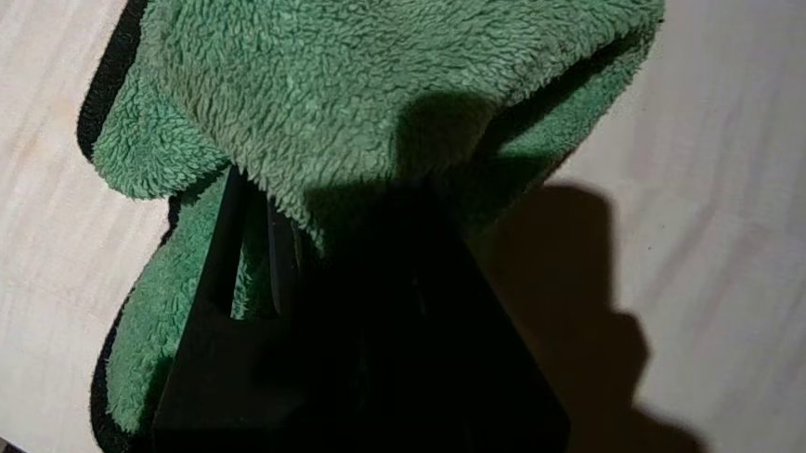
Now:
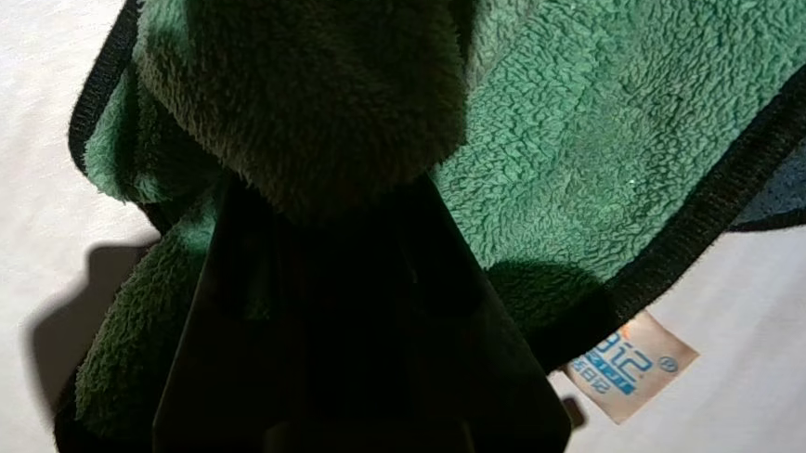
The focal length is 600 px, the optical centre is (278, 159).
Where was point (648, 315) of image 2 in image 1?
hidden
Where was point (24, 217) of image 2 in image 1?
out of view
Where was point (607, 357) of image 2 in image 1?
hidden
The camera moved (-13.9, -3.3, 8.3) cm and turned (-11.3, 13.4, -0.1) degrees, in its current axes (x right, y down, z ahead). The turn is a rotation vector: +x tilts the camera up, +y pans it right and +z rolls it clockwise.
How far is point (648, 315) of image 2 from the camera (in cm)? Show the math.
Same point in image 1: hidden, so can't triangulate
Depth by eye ≈ 15.3 cm
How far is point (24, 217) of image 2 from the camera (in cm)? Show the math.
Same point in image 1: out of view, so can't triangulate
Depth by eye ≈ 14.9 cm
